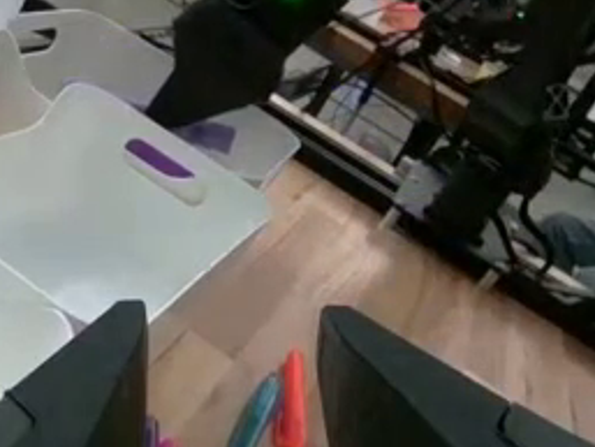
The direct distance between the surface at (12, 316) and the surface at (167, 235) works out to 0.189 meters.
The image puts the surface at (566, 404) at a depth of 0.607 meters.
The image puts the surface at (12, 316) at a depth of 0.243 meters.
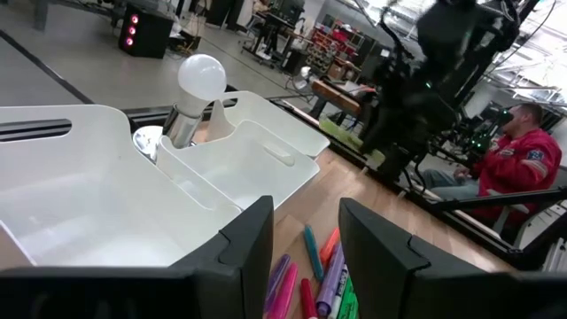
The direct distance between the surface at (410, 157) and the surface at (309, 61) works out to 3.536 meters.
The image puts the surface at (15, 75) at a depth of 1.817 meters.
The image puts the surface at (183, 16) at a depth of 4.045 meters.
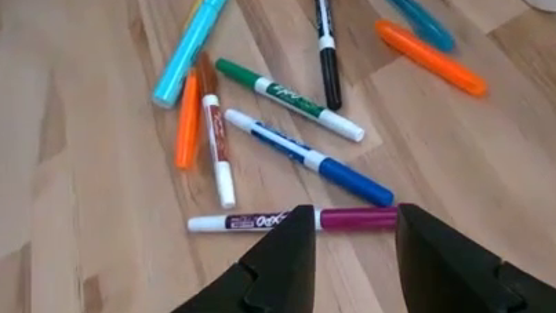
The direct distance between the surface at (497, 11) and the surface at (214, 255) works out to 0.232 meters.
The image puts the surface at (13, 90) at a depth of 0.468 meters.
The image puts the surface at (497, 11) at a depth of 0.267 meters.
